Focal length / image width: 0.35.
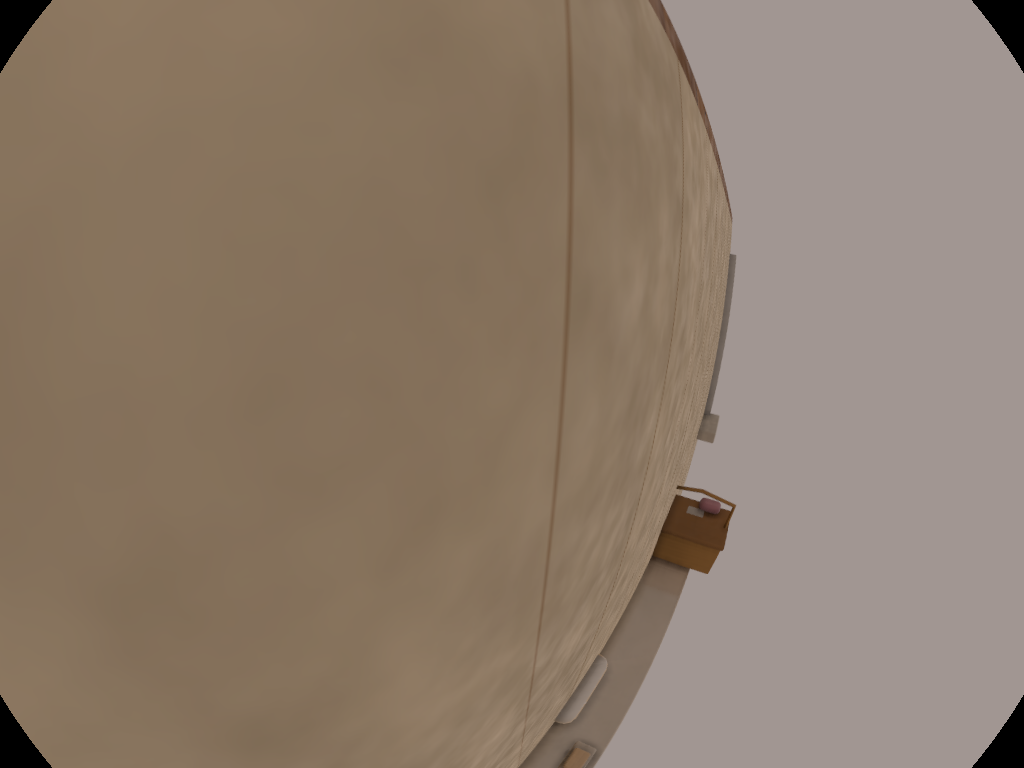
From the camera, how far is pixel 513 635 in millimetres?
211

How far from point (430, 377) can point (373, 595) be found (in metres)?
0.072

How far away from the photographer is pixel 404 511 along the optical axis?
101mm

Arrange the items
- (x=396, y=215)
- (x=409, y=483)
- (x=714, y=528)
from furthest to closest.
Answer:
(x=714, y=528), (x=409, y=483), (x=396, y=215)

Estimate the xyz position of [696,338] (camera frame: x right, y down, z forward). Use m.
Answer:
(0.398, -0.098, 0.705)

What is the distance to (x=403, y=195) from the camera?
75 millimetres

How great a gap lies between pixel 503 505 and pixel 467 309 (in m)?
0.089

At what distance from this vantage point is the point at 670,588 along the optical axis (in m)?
1.418

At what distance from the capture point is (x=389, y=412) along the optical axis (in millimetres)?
89

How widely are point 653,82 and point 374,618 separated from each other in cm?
38.2

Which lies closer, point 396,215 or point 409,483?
point 396,215

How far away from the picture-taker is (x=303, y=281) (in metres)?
0.062

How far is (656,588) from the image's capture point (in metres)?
1.430

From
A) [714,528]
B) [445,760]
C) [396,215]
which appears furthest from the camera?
[714,528]

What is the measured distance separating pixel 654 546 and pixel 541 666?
4.691 ft

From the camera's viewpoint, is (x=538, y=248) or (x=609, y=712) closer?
(x=538, y=248)

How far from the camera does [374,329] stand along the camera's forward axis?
0.080 m

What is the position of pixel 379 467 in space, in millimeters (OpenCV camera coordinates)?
(-35, 22, 90)

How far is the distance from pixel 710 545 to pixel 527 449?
1695 mm

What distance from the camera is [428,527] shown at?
112mm

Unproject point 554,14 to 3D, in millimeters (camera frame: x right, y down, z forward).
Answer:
(18, -157, 95)

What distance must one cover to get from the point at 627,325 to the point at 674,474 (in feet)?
3.443

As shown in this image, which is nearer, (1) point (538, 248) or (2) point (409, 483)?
(2) point (409, 483)
